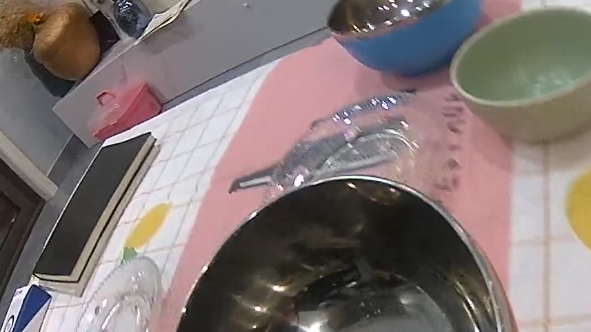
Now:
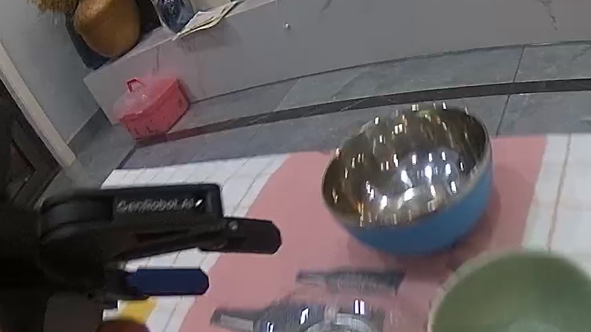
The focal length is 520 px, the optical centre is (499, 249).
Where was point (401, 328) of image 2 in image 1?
[423, 123]
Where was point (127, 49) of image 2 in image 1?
[91, 69]
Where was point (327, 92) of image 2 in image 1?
hidden
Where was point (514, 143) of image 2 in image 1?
out of view
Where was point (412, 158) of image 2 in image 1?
out of view
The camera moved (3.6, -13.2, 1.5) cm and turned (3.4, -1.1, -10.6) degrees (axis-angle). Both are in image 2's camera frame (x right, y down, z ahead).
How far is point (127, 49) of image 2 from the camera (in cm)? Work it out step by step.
In image 1: (91, 69)
Lens distortion: too large to triangulate
Depth ≈ 169.1 cm
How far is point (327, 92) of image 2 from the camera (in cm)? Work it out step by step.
In image 1: hidden, so can't triangulate
Depth ≈ 149.0 cm
